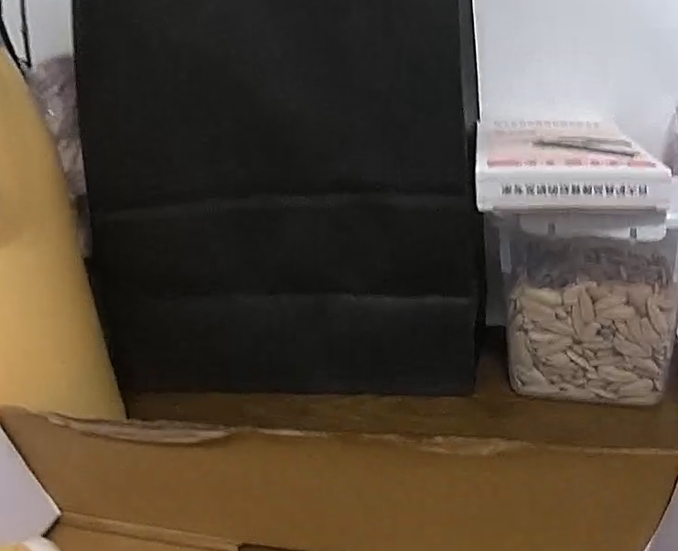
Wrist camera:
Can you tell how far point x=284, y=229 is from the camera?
around 415 mm
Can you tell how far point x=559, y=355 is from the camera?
around 380 mm
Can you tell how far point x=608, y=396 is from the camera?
around 377 mm
